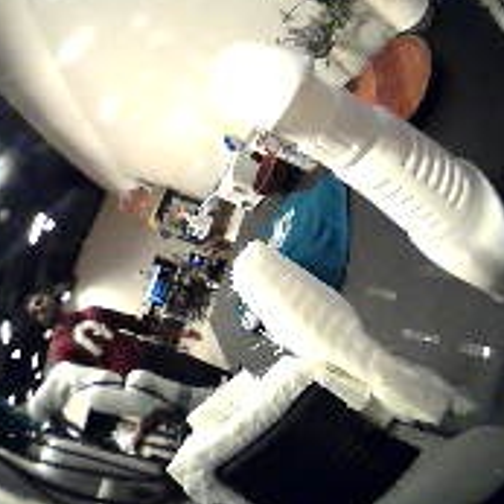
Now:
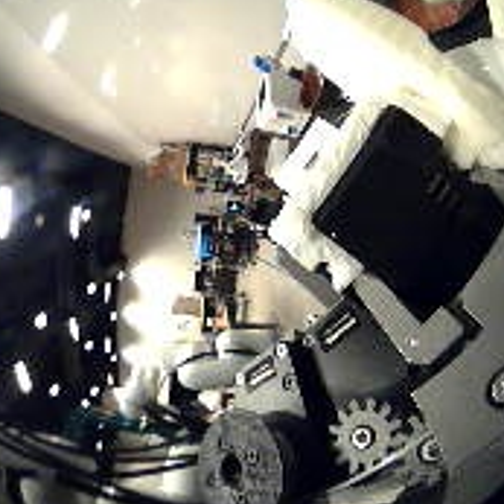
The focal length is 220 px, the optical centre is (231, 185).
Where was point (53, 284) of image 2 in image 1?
[0, 279]
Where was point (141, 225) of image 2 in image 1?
[99, 252]
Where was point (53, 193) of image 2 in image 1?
[25, 193]
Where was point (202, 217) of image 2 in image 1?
[162, 260]
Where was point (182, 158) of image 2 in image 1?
[154, 200]
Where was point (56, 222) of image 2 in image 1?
[20, 222]
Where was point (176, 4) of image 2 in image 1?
[176, 68]
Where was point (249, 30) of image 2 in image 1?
[232, 107]
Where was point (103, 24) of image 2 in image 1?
[112, 64]
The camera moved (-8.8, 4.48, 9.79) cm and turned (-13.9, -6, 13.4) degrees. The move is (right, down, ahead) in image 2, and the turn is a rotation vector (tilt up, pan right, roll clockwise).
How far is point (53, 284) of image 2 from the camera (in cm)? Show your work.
In image 1: (0, 279)
Lens distortion: too large to triangulate
Depth ≈ 305.9 cm
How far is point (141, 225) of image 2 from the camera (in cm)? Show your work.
In image 1: (99, 252)
Lens distortion: too large to triangulate
Depth ≈ 558.9 cm
